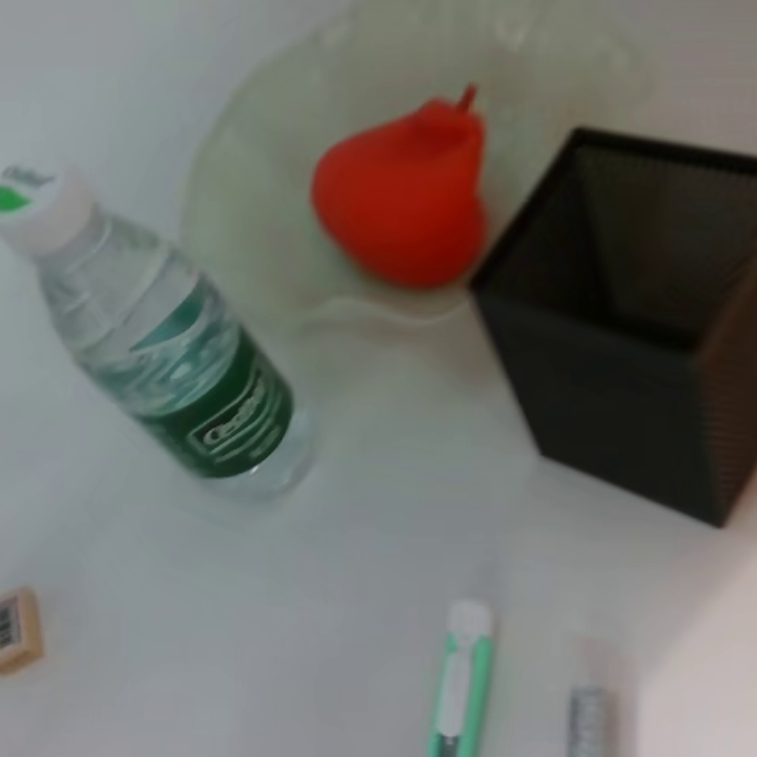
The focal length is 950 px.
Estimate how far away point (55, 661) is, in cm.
41.3
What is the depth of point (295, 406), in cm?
40.8
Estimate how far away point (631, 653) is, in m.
0.32
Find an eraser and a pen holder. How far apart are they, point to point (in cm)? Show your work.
Eraser: at (16, 626), depth ≈ 41.6 cm
Pen holder: at (645, 316), depth ≈ 37.1 cm
Gap in the image plane ≈ 28.7 cm
Depth gap = 41.6 − 37.1 = 4.5 cm
Distance = √(gap in the image plane² + depth gap²) = √(28.7² + 4.5²) = 29.1 cm
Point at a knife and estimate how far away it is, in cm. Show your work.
Location: (456, 680)
Edge pixels: (440, 676), (490, 684)
Size in the image = √((490 − 440)² + (684 − 676)²) = 51 px
Actual size ≈ 1.7 cm
Distance = focal length × actual size ÷ size in the image = 950 × 1.7 ÷ 51 = 31.7 cm
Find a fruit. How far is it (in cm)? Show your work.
Location: (401, 190)
Edge pixels: (383, 123), (455, 279)
Size in the image = √((455 − 383)² + (279 − 123)²) = 172 px
Actual size ≈ 8.0 cm
Distance = focal length × actual size ÷ size in the image = 950 × 8.0 ÷ 172 = 44.2 cm
